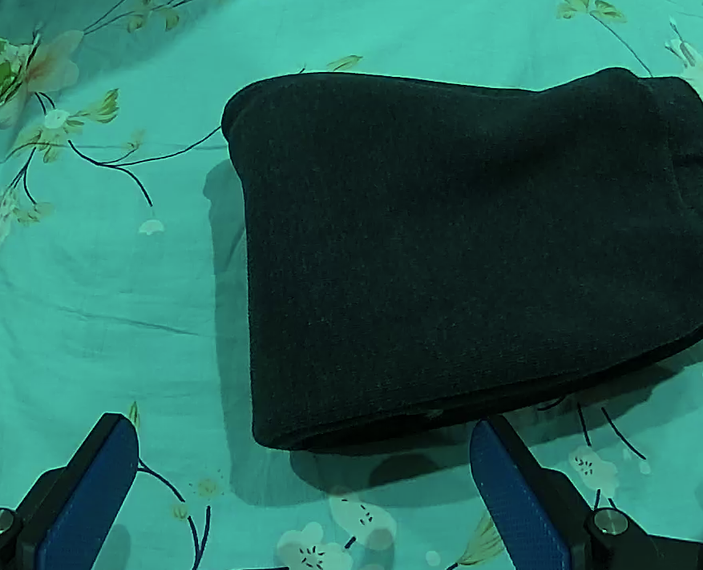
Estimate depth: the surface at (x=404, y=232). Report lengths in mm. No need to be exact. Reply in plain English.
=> From where the picture was taken, the surface at (x=404, y=232) is about 169 millimeters away.
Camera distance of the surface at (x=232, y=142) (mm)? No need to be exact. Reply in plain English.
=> The camera is separated from the surface at (x=232, y=142) by 206 millimeters.
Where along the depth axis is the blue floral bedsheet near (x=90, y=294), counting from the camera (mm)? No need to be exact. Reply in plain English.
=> The blue floral bedsheet near (x=90, y=294) lies at roughly 216 millimeters from the camera.
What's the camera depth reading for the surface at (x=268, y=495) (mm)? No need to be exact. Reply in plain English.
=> The z-distance from the camera to the surface at (x=268, y=495) is 173 millimeters.
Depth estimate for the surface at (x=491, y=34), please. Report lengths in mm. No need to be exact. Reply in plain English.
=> The camera's distance to the surface at (x=491, y=34) comes out to 320 millimeters.
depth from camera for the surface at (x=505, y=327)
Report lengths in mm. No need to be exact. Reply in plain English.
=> The range from the camera to the surface at (x=505, y=327) is 149 millimeters.
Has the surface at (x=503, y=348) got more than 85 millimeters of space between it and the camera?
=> Yes
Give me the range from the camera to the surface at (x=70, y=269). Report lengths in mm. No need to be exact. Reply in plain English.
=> Measured from the camera, the surface at (x=70, y=269) is 221 millimeters away.
